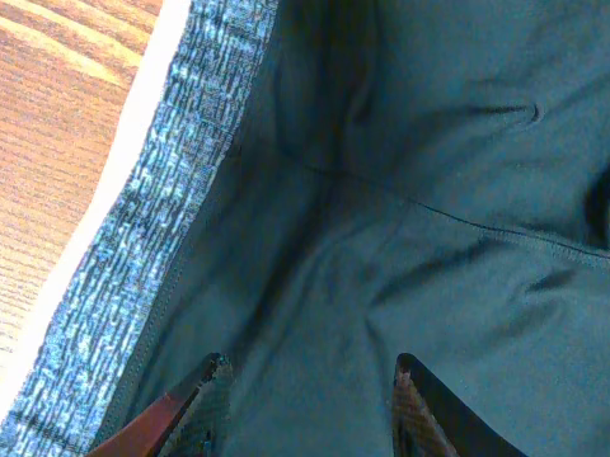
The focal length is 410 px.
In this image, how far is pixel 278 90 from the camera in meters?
0.20

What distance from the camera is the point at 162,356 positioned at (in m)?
0.19

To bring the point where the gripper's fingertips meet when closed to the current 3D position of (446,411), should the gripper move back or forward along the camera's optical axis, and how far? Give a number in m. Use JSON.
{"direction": "back", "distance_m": 0.029}

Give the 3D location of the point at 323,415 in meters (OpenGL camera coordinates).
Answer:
(0.009, -0.090, -0.198)

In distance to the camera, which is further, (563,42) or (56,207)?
(563,42)

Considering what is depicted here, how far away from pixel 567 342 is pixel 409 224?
0.11m

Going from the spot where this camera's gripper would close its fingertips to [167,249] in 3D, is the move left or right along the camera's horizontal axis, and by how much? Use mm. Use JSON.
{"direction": "left", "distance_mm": 62}

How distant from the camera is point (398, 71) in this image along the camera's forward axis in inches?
8.12

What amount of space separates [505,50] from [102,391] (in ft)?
0.85

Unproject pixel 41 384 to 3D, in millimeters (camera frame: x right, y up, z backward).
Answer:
(-116, -68, -180)

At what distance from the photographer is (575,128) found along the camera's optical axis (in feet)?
0.72

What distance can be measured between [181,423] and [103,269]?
0.13 meters

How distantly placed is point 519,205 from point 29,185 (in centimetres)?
23.6

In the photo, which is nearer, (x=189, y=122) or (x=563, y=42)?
(x=189, y=122)

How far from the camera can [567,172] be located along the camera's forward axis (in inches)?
8.64

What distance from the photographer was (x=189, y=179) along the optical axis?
191 millimetres

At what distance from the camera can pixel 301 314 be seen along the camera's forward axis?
0.20 m

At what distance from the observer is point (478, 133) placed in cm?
21.2

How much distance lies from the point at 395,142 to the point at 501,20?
0.292 feet

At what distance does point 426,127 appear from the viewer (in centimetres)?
20.8

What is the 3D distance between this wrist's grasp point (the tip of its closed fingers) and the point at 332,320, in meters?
0.11

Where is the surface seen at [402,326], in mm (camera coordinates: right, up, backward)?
(48, -49, -205)

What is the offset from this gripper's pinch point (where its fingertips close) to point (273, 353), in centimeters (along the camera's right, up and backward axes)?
(-1.4, -2.5, -9.9)

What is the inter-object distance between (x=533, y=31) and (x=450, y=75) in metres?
0.06

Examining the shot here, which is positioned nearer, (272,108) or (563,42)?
(272,108)
